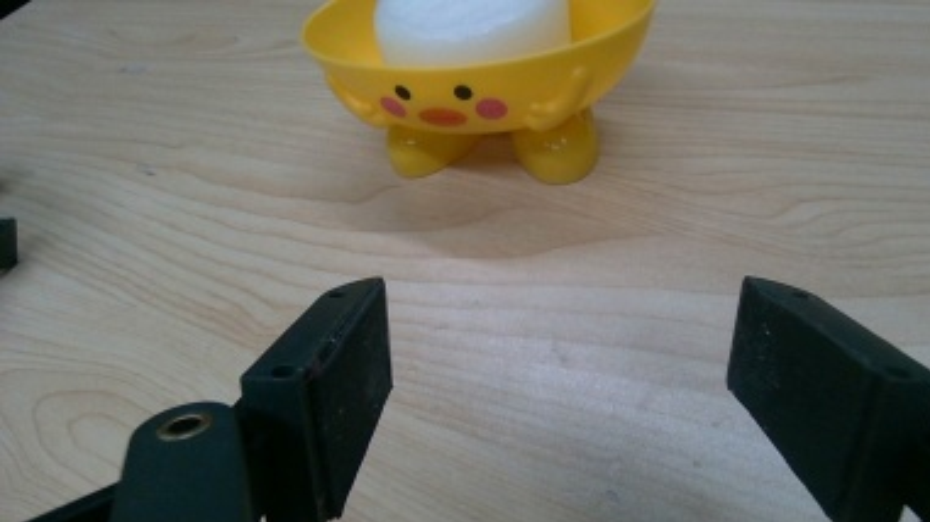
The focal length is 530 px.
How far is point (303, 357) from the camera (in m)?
0.073
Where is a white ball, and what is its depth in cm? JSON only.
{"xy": [435, 32], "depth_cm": 16.3}
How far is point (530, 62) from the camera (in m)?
0.152
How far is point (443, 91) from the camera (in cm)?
16.3
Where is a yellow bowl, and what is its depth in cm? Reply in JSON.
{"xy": [526, 91], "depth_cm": 16.1}
